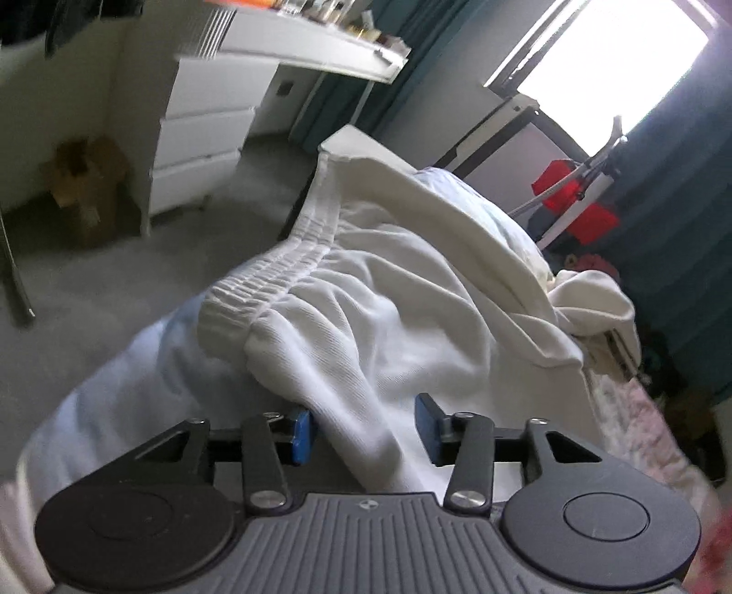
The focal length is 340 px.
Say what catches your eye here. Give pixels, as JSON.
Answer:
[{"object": "white garment", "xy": [366, 283]}, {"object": "bed", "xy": [114, 389]}]

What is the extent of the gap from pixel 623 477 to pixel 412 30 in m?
1.940

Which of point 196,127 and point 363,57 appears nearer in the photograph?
point 196,127

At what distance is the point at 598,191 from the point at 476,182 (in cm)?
78.3

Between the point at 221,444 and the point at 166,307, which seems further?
the point at 166,307

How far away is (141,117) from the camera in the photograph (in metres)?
0.672

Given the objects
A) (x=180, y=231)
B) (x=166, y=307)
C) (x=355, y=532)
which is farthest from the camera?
(x=180, y=231)

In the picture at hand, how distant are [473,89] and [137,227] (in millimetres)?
1665

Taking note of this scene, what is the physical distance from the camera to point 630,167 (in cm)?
113.5

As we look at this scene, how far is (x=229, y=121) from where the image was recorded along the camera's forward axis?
86.6 centimetres

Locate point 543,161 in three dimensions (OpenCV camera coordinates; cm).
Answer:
(86.7, -78.4, 142.1)

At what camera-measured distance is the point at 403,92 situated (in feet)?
4.869

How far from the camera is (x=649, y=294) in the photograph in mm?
1351

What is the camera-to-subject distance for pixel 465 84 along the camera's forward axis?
142.5cm

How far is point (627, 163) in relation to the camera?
113.4 cm

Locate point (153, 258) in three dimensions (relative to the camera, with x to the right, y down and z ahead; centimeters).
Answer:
(-68.6, -19.2, 92.4)

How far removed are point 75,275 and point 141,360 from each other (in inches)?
35.19

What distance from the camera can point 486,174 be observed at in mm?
1579
